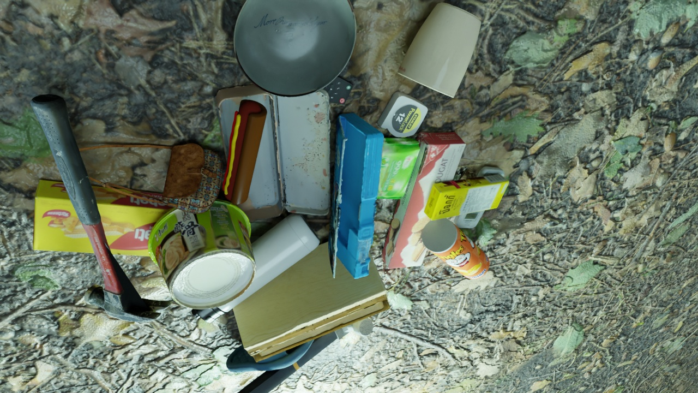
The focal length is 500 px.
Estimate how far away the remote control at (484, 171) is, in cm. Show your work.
Edges: (494, 166), (461, 228)
Real span across the view ≈ 12.8 cm
Span in pixels = sqrt((494 - 461)^2 + (228 - 166)^2) = 70 px
Distance = focal length * real span / span in pixels = 500 * 12.8 / 70 = 91.4 cm
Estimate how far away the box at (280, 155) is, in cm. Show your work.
Edges: (252, 85), (252, 220)
Real span across the view ≈ 19.3 cm
Span in pixels = 220 - 85 = 135 px
Distance = focal length * real span / span in pixels = 500 * 19.3 / 135 = 71.5 cm
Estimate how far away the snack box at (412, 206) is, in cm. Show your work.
Edges: (444, 132), (400, 267)
Real span across the view ≈ 24.7 cm
Span in pixels = sqrt((444 - 400)^2 + (267 - 132)^2) = 142 px
Distance = focal length * real span / span in pixels = 500 * 24.7 / 142 = 87.0 cm
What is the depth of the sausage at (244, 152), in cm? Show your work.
Edges: (253, 100), (230, 201)
Real span across the view ≈ 13.6 cm
Span in pixels = sqrt((253 - 230)^2 + (201 - 100)^2) = 104 px
Distance = focal length * real span / span in pixels = 500 * 13.6 / 104 = 65.4 cm
